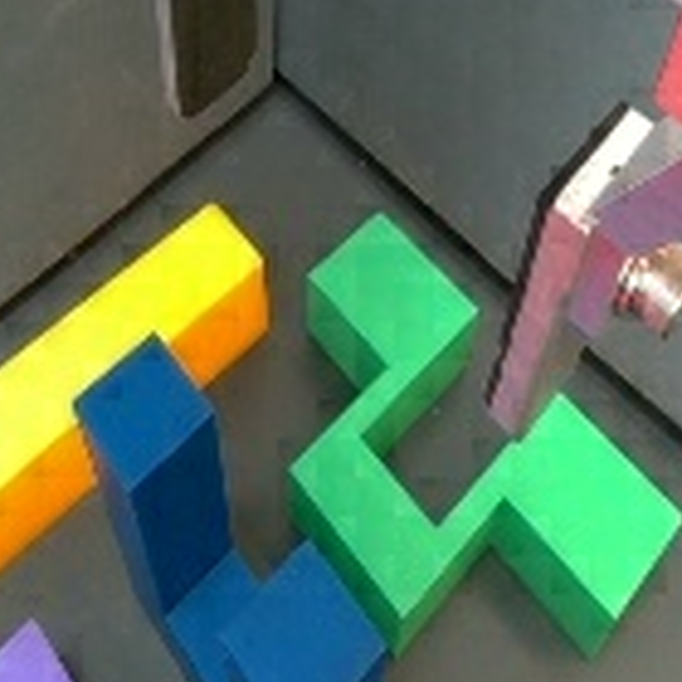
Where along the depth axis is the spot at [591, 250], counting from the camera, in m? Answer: Depth: 0.119m.
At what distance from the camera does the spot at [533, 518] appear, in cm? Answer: Somewhere near 28.4cm.
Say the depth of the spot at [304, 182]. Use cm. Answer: Maybe 40.4cm.
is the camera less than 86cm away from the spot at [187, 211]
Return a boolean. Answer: True
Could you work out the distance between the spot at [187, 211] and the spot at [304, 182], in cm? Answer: I'd say 6.2cm.
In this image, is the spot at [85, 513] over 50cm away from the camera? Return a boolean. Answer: False
